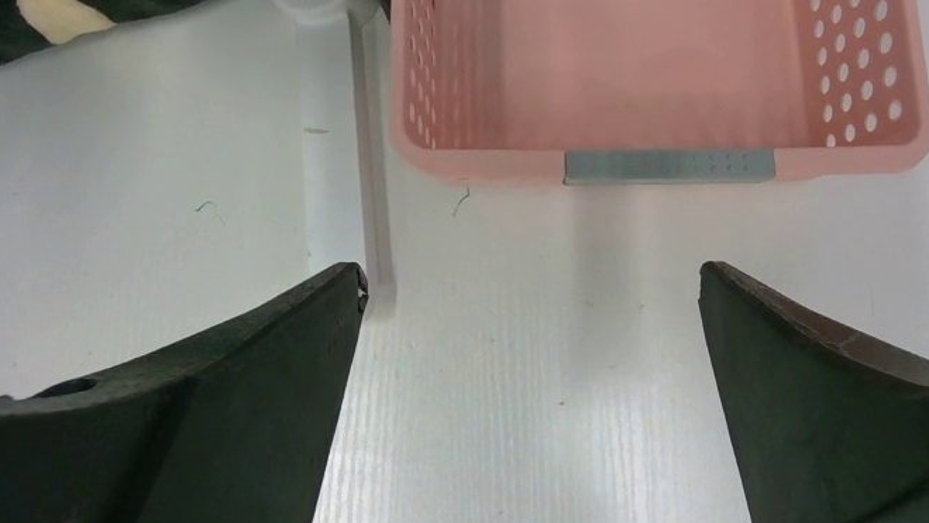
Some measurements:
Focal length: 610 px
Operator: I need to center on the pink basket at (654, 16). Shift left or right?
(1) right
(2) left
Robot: 1
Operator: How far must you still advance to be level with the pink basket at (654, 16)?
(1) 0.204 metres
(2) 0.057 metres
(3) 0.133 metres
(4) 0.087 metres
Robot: 1
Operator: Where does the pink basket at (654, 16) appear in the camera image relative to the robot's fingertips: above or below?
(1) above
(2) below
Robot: 1
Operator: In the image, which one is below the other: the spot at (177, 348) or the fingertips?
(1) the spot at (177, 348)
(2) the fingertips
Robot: 1
